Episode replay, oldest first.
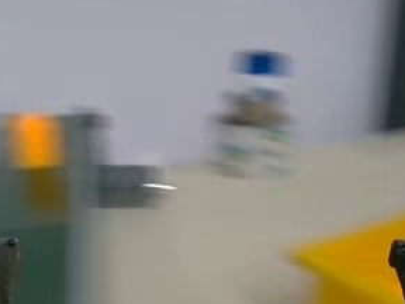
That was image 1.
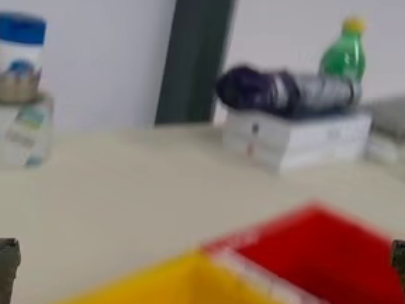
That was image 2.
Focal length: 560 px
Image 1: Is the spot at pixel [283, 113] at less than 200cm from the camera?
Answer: Yes.
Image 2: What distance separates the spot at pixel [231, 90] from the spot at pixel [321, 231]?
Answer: Looks like 30.5cm.
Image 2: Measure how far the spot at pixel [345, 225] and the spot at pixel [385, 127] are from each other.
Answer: Best guess: 44.6cm.
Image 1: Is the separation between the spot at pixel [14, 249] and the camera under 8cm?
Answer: No.
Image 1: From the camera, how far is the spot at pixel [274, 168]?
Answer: It's roughly 64.0cm from the lens.
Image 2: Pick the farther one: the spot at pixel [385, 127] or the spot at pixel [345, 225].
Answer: That would be the spot at pixel [385, 127].
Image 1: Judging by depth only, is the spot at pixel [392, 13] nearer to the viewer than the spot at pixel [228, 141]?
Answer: No.
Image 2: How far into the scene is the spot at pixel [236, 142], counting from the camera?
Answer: Looks like 67.1cm.
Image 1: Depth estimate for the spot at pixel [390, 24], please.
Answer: It's roughly 87.3cm from the lens.
